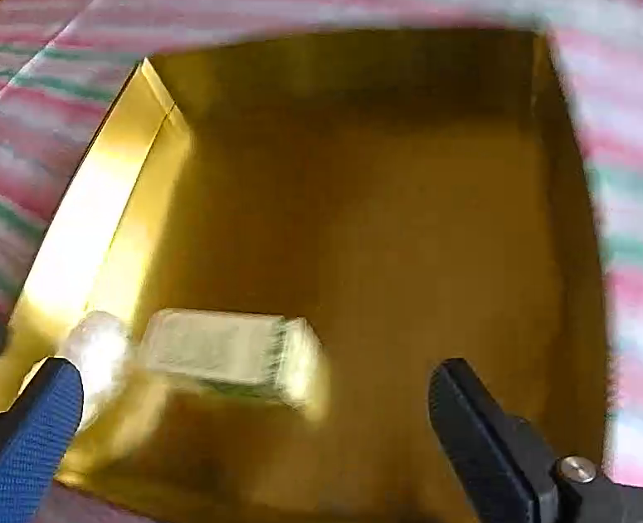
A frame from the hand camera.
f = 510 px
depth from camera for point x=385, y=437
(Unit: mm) 221 mm
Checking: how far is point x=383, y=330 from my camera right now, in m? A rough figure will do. 0.25 m
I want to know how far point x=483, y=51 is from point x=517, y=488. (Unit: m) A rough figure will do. 0.27 m
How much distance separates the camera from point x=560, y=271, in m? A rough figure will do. 0.24 m
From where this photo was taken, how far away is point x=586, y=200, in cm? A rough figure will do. 20 cm
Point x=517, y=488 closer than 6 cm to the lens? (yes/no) no
